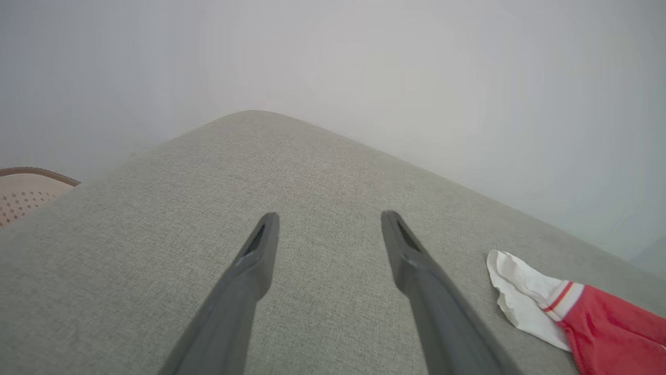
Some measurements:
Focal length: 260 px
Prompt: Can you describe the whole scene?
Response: A wide grey surface with a fabric-like texture fills most of the view, with pale walls behind it. Two dark grey gripper fingers rise from the bottom edge, spread apart with nothing between them. A red and white cloth lies at the lower right, and part of a light beige object with small reddish dots shows at the left edge.

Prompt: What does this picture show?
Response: Two grey gripper fingers reach over a grey, fabric-like surface, with a piece of red and white cloth lying at the right.

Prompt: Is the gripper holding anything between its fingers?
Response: No, nothing.

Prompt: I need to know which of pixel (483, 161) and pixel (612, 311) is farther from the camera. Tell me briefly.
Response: Pixel (483, 161) lies farther out.

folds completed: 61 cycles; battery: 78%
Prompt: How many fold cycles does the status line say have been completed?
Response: The status line says 61 cycles have been completed.

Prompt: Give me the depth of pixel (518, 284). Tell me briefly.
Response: I'd estimate 26.0 cm.

